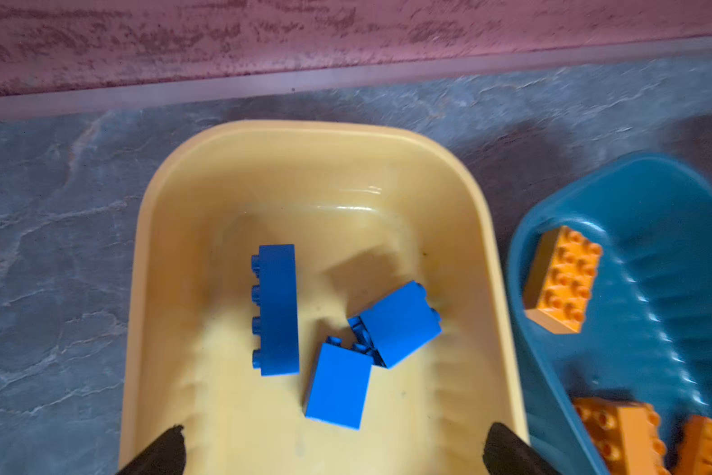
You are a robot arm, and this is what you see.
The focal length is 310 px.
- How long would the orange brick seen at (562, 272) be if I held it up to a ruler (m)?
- Estimated 0.068 meters.
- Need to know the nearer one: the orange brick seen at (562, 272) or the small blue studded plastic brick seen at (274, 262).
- The small blue studded plastic brick is closer to the camera.
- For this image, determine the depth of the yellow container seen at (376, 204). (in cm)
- 20.5 centimeters from the camera.
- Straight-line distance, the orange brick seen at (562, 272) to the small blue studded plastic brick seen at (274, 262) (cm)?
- I'd say 18.9 centimeters.
